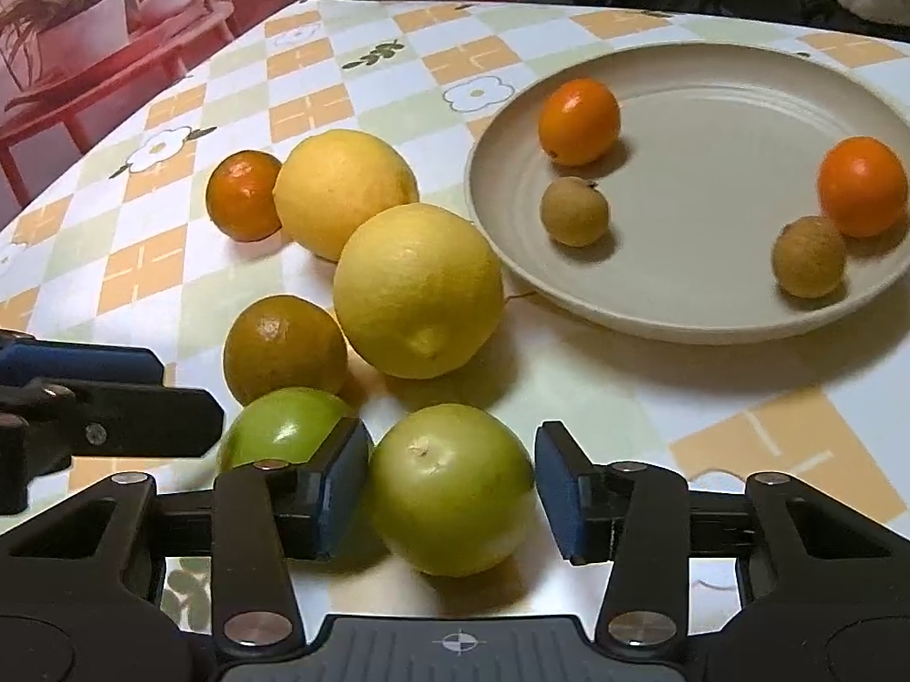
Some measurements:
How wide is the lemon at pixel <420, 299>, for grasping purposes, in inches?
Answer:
2.1 inches.
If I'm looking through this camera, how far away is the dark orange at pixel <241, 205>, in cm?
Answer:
29.4 centimeters.
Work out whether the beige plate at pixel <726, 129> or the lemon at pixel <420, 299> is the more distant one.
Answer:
The beige plate.
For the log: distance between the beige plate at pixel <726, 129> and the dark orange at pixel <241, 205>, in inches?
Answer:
9.1 inches.
